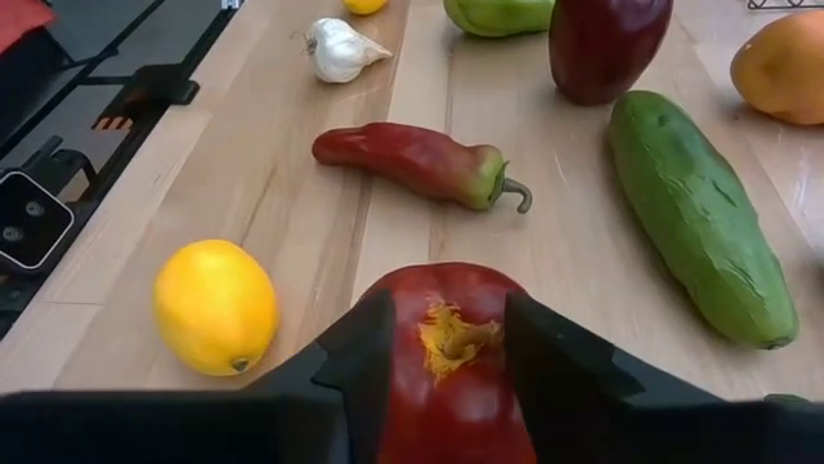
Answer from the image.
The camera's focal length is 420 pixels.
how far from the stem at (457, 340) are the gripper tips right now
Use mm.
about 11mm
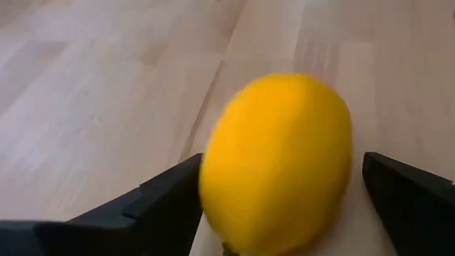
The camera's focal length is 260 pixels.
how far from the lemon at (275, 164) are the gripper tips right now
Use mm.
about 34mm
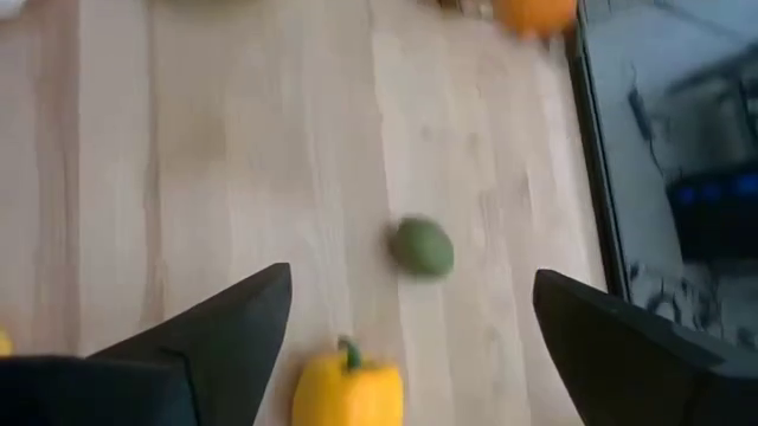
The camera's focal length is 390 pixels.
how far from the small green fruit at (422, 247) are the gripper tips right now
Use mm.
about 216mm
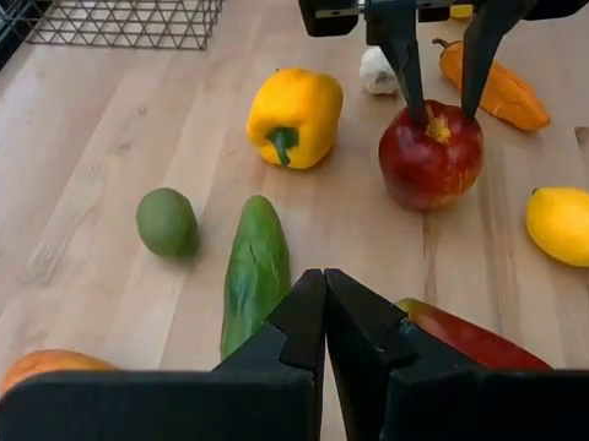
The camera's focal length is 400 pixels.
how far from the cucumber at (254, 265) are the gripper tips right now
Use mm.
about 171mm
